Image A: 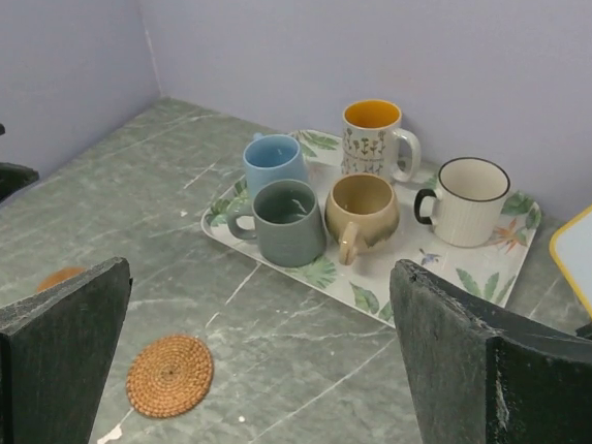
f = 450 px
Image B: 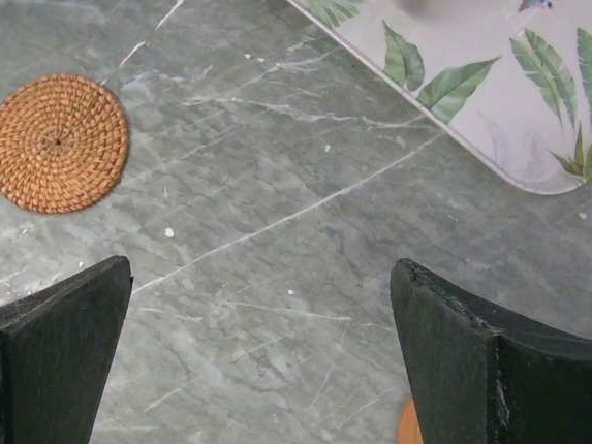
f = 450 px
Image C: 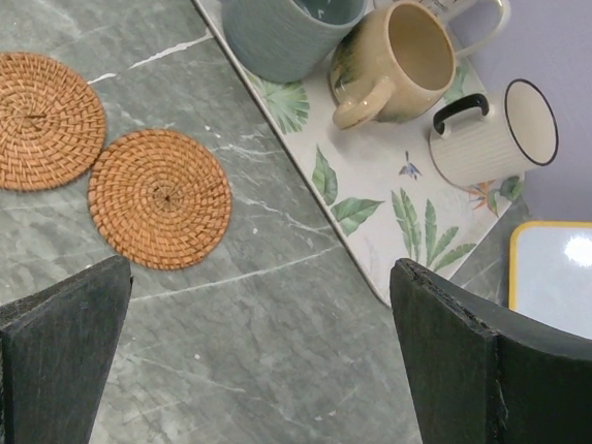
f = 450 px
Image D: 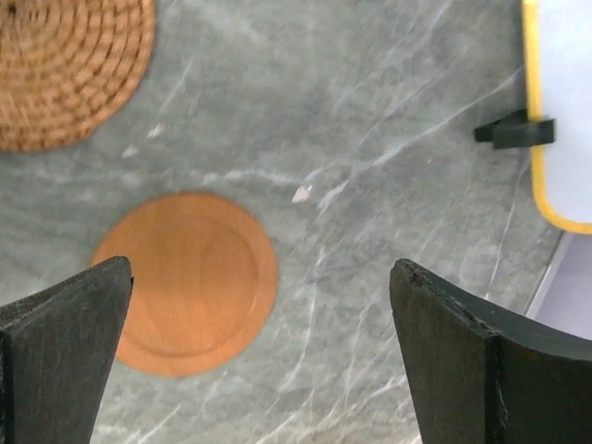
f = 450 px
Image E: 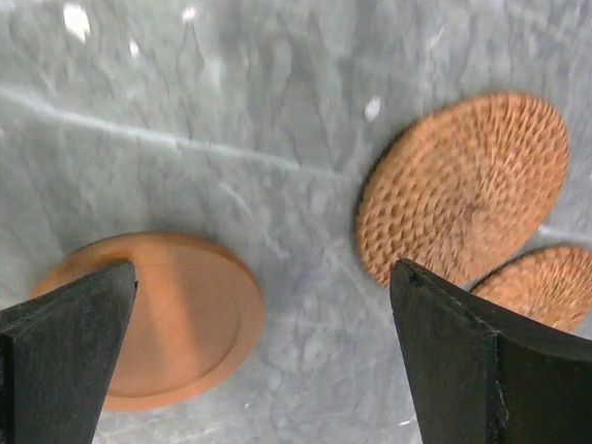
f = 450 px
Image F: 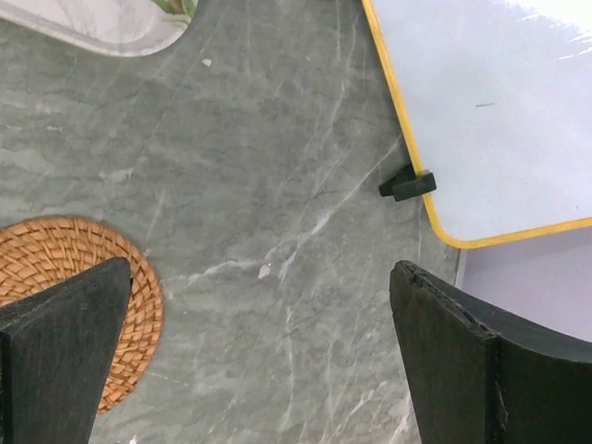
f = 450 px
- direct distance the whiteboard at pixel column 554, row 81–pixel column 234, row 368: 274 millimetres.
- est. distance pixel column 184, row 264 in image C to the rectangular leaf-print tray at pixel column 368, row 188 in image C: 199 millimetres.
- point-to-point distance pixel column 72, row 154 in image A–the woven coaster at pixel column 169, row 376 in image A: 592 millimetres.
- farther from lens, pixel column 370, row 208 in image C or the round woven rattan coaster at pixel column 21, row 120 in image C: Pixel column 370, row 208 in image C.
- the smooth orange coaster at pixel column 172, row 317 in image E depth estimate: 161 millimetres.
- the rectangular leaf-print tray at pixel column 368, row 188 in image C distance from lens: 438 millimetres.
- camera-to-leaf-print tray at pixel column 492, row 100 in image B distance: 332 millimetres.
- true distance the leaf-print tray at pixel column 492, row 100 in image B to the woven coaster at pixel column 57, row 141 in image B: 323 millimetres.
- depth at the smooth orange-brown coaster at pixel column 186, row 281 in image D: 208 millimetres.
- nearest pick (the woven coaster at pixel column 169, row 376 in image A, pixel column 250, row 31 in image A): The woven coaster at pixel column 169, row 376 in image A.
